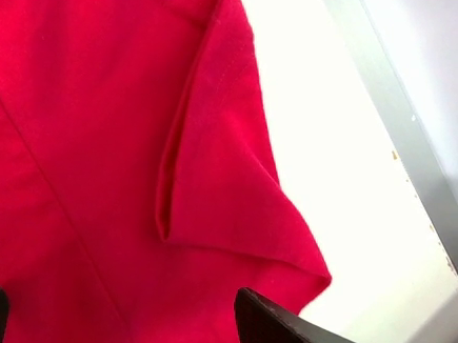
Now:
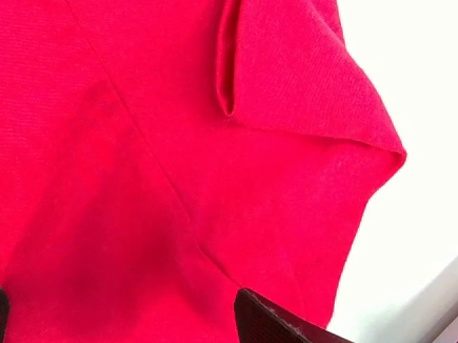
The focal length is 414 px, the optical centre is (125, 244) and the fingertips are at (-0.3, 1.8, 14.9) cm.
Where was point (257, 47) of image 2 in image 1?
[194, 177]
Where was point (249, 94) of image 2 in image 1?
[185, 216]
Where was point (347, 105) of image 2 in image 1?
[279, 231]
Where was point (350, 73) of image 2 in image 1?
[281, 204]
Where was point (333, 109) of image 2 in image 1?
[266, 234]
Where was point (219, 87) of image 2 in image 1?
[158, 214]
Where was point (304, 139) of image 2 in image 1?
[239, 258]
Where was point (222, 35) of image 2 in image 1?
[163, 168]
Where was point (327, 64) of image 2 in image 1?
[261, 196]
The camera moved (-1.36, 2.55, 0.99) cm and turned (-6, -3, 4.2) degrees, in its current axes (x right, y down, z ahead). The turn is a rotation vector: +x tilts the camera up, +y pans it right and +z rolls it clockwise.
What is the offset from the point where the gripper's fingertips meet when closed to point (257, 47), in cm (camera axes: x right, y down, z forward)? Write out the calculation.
In image 1: (194, 177)
Lens distortion: small
Corrected for the turn = (194, 177) rotated by (6, 3, -4.2) degrees = (211, 125)
Parallax in y = 125 - 47 = 78 px
Pixels from centre = 125 - 244 = -119 px
Depth = (focal length * move down - pixels from centre * move ahead) / parallax = (414 * 2.55 - (-119) * 0.99) / 78 = (1055.7 - (-117.81)) / 78 = 1173.51 / 78 = 15.0 cm
Right of the camera = (x - centre x) * depth / focal length = (257 - 125) * 15.0 / 414 = 4.8 cm
Down from the camera = (y - centre y) * depth / focal length = (47 - 244) * 15.0 / 414 = -7.1 cm
Offset = (right, down, depth) - fingertips = (4.8, -7.1, 15.0) - (-0.3, 1.8, 14.9) = (5.1, -8.9, 0.1) cm
Between the fingers? no
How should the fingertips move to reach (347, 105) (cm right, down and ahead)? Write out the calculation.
In image 1: (279, 231)
Lens distortion: small
Corrected for the turn = (279, 231) rotated by (6, 3, -4.2) degrees = (303, 174)
Parallax in y = 174 - 105 = 69 px
Pixels from centre = 174 - 244 = -70 px
Depth = (focal length * move down - pixels from centre * move ahead) / parallax = (414 * 2.55 - (-70) * 0.99) / 69 = (1055.7 - (-69.3)) / 69 = 1125 / 69 = 16.3 cm
Right of the camera = (x - centre x) * depth / focal length = (347 - 125) * 16.3 / 414 = 8.7 cm
Down from the camera = (y - centre y) * depth / focal length = (105 - 244) * 16.3 / 414 = -5.5 cm
Offset = (right, down, depth) - fingertips = (8.7, -5.5, 16.3) - (-0.3, 1.8, 14.9) = (9.0, -7.3, 1.4) cm
Between the fingers? no
